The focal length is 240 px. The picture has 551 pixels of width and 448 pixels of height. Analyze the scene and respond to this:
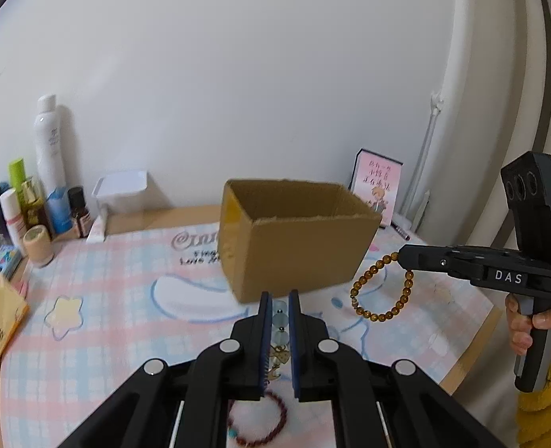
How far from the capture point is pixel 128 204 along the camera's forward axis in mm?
409

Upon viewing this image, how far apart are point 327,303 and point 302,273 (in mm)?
61

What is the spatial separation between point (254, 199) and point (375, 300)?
22.3cm

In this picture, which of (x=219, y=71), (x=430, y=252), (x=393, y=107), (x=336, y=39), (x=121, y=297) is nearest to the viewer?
(x=430, y=252)

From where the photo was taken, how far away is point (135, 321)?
221 mm

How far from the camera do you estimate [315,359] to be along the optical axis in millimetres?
73

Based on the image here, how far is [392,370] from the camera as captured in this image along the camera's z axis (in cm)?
6.0

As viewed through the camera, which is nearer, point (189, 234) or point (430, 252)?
point (430, 252)

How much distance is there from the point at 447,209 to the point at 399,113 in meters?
0.318

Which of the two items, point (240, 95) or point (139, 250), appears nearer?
point (139, 250)

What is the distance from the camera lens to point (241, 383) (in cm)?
6.4

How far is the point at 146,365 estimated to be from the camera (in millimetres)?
62

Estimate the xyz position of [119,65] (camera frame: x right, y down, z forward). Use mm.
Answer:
(-260, -269, 279)

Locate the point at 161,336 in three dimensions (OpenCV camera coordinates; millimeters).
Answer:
(-120, 115, 216)

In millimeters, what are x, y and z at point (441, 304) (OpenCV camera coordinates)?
(286, 133, 332)

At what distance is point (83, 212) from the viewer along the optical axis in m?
0.310

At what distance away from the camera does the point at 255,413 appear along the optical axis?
16.7 centimetres

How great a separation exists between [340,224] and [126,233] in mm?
329

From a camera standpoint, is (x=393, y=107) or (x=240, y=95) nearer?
(x=240, y=95)

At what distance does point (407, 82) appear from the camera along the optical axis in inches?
21.35

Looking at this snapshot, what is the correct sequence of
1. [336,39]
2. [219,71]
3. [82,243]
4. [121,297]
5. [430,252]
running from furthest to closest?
[336,39] > [219,71] > [82,243] > [121,297] > [430,252]

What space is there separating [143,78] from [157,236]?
0.897 feet

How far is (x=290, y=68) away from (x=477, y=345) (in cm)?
60.6
